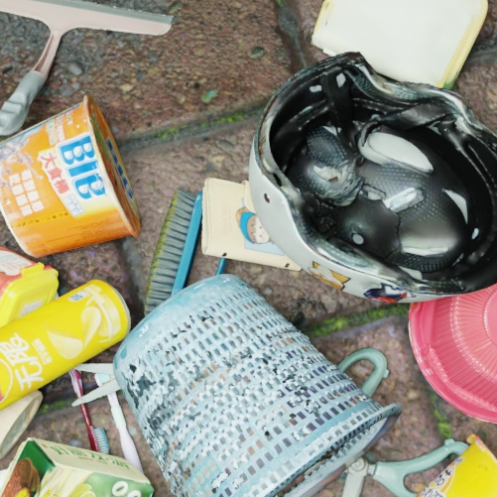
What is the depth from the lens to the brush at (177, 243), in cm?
93.2
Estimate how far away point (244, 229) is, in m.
0.92
